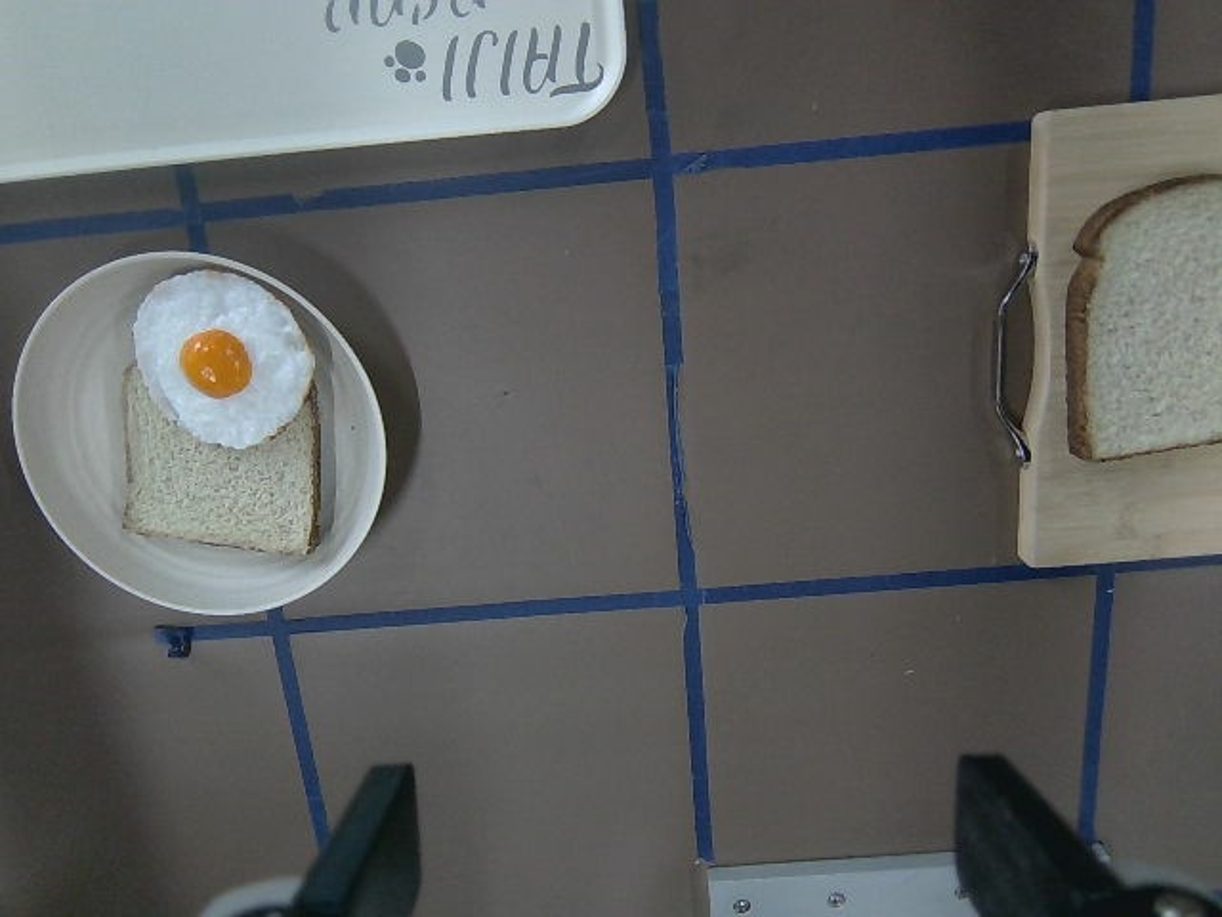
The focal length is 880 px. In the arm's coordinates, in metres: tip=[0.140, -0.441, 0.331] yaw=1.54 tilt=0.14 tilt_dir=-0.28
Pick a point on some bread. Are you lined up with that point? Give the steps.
Bread: pixel (1142, 300)
Spot straight below the gripper: (659, 427)
Error right in the image ≈ 0.243 m
Error up in the image ≈ 0.068 m
Image right, in the arm's axes = (cos(yaw), sin(yaw)) = (cos(1.54), sin(1.54)) = (0.031, 1.000)
Image up, in the arm's axes = (-sin(yaw), cos(yaw)) = (-1.000, 0.031)
Move = error right × image right + error up × image up = 0.243 × (0.031, 1.000) + 0.068 × (-1.000, 0.031) = (-0.060, 0.245) m
Target = tip + move = (0.140, -0.441) + (-0.060, 0.245) = (0.080, -0.196) m
Length of the move = √((-0.060)² + 0.245²) = 0.252 m
Lined up (within 0.02 m)? 0.252 ≥ 0.02, so no
